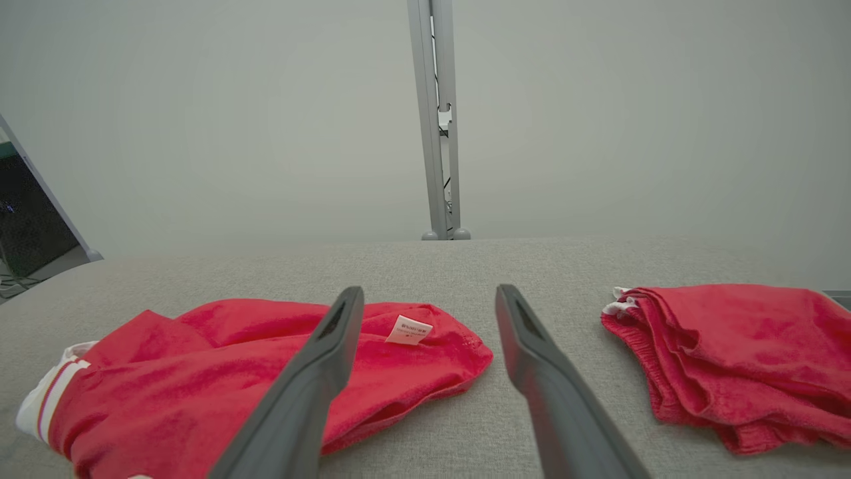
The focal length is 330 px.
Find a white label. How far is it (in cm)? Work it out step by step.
Pixel: (407, 329)
Endpoints: (392, 328), (423, 338)
Size in the image = sqrt((423 - 392)^2 + (338 - 328)^2) = 33 px
Real size: about 2.5 cm
Distance = focal length * real size / size in the image = 330 * 2.5 / 33 = 25.0 cm
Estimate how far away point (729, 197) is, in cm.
63.7
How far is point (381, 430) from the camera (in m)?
0.212
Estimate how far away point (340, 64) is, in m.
0.601
